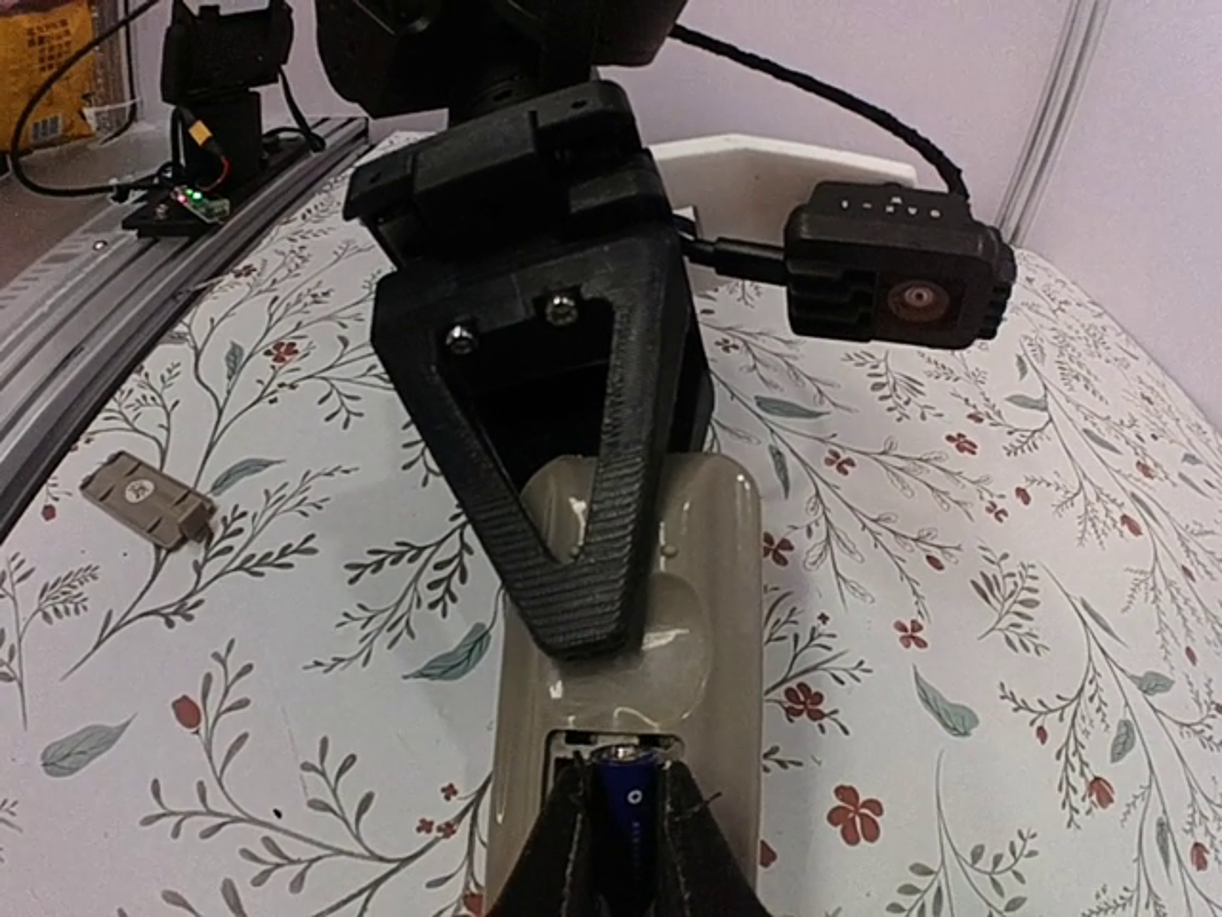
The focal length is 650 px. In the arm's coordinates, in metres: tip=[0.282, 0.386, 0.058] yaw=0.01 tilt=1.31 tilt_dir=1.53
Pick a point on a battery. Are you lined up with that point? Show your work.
Battery: pixel (625, 768)
Where the gripper would land if lowered straight down: (622, 787)
Error right in the image ≈ -0.001 m
Error up in the image ≈ 0.000 m
Image right, in the arm's axes = (cos(yaw), sin(yaw)) = (cos(0.01), sin(0.01)) = (1.000, 0.010)
Image up, in the arm's axes = (-sin(yaw), cos(yaw)) = (-0.010, 1.000)
Move = error right * image right + error up * image up = -0.001 * (1.000, 0.010) + 0.000 * (-0.010, 1.000) = (-0.001, 0.000) m
Goal = tip + move = (0.282, 0.386) + (-0.001, 0.000) = (0.281, 0.386) m
Length of the move = sqrt((-0.001)^2 + 0.000^2) = 0.001 m
Lined up (within 0.02 m)? 0.001 < 0.02, so yes
